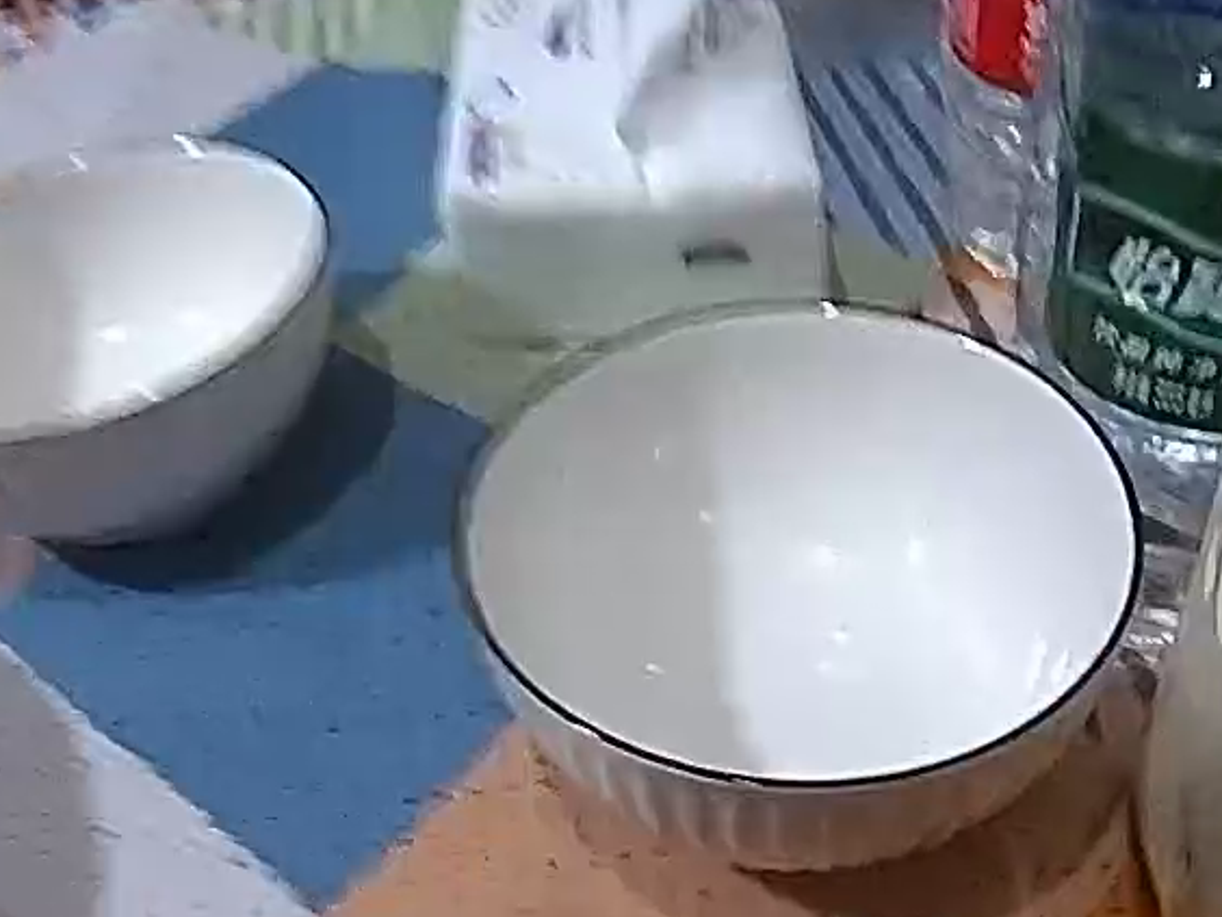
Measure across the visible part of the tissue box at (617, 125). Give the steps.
Actual size ≈ 9.4 cm
Edges: (440, 159), (798, 91)
Apparent size = √((798 − 440)² + (159 − 91)²) = 364 px
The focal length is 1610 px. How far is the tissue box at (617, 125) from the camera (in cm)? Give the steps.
Distance from the camera = focal length × actual size ÷ apparent size = 1610 × 9.4 ÷ 364 = 41.6 cm
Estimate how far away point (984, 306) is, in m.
0.40
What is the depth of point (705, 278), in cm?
39.2
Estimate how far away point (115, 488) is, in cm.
34.4
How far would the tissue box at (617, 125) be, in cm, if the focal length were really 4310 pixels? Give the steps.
Distance from the camera = focal length × actual size ÷ apparent size = 4310 × 9.4 ÷ 364 = 111.3 cm
